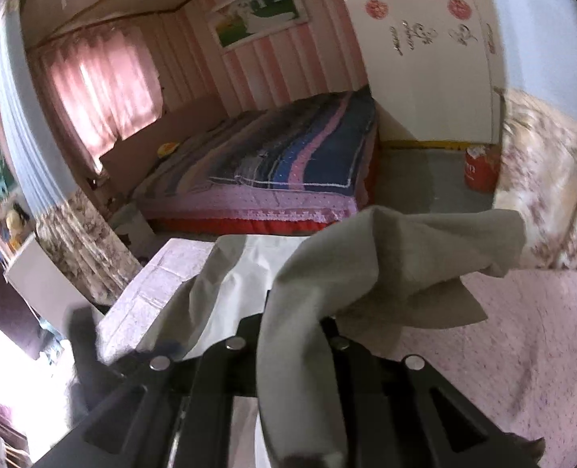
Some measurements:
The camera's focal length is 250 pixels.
Q: The spot at pixel [160, 333] or the spot at pixel [200, 155]: which one is nearer the camera?
A: the spot at pixel [160, 333]
B: the spot at pixel [200, 155]
A: A
Q: Judging by depth only, is the spot at pixel [339, 47] nearer to the viewer than the spot at pixel [255, 241]?
A: No
B: Yes
A: A
Q: Is it the spot at pixel [153, 253] or the spot at pixel [201, 197] that's closer to the camera?
A: the spot at pixel [201, 197]
B: the spot at pixel [153, 253]
A: A
Q: i need the depth for the spot at pixel [314, 51]
A: 6.9 metres
B: 2.3 metres
C: 4.0 metres
A: B
Q: Distance of the spot at pixel [200, 155] relative to the spot at pixel [153, 253]?
A: 1.0 metres
B: 0.6 metres
C: 2.3 metres
D: 1.5 metres
A: A
